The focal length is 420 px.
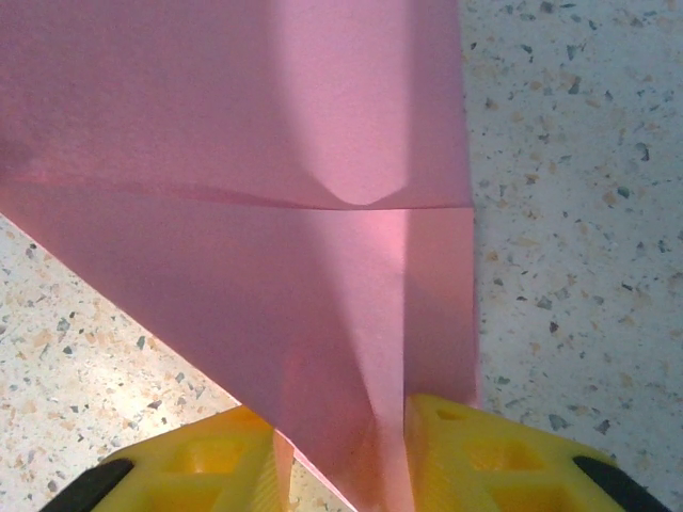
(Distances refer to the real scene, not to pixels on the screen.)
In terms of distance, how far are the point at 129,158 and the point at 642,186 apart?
121 millimetres

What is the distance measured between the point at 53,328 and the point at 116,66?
0.218 ft

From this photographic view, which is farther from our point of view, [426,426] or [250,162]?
[250,162]

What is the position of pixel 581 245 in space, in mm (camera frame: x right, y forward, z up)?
(55, 96, 3)

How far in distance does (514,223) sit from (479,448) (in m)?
0.051

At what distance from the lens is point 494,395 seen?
9.5cm

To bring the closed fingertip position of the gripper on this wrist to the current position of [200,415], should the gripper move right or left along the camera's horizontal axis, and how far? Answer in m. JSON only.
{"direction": "left", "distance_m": 0.036}

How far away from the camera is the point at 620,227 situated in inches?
3.75

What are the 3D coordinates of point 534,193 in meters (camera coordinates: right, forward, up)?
(0.045, 0.097, 0.016)

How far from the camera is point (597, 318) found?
3.71 inches

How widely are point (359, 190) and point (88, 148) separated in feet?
0.219

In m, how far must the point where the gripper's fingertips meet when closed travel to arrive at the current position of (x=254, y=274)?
0.038

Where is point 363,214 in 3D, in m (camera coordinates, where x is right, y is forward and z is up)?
(0.005, 0.095, 0.010)

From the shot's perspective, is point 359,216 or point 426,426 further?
point 359,216

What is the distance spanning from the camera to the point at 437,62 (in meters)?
0.099

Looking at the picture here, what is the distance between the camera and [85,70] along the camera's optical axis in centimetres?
10.1

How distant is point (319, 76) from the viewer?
3.85 inches

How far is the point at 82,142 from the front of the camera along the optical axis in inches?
3.97

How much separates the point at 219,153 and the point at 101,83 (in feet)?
0.113

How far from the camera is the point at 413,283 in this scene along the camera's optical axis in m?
0.093

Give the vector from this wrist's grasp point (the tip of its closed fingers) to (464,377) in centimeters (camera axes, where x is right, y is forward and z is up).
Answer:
(2.6, 0.1, 0.8)

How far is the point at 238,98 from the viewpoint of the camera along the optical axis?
99 millimetres

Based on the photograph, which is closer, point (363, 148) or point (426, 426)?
point (426, 426)

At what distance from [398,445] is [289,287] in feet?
0.139
